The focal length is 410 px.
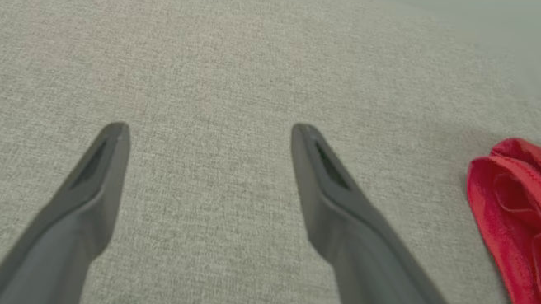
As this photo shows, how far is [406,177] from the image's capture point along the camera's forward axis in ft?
0.764

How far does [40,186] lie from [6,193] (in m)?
0.014

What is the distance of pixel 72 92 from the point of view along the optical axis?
0.202 metres

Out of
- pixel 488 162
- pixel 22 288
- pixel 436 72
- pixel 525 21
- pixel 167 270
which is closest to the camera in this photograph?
pixel 22 288

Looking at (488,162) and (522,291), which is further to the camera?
(488,162)

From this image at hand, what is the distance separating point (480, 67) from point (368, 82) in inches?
4.80

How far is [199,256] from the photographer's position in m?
0.169

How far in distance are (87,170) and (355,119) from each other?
195mm

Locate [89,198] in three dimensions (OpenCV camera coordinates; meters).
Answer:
(-0.034, 0.009, 0.074)

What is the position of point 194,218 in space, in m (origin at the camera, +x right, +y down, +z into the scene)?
(-0.033, 0.029, 0.178)

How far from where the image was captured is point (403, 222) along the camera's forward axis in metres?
0.213

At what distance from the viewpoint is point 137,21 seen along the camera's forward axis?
262mm

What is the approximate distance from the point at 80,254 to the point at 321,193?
0.048 metres

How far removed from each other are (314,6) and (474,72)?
137mm

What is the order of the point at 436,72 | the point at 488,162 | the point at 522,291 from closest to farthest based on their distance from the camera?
the point at 522,291, the point at 488,162, the point at 436,72

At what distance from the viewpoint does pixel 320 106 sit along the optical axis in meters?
0.253

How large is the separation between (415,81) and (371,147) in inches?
3.58

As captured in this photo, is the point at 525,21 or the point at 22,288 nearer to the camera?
the point at 22,288

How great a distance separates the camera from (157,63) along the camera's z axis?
0.777ft

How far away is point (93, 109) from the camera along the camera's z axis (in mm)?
199

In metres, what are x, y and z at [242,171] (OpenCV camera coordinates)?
(-0.014, 0.010, 0.202)

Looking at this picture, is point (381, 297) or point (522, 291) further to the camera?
point (522, 291)

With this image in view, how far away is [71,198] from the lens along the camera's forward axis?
0.073 meters
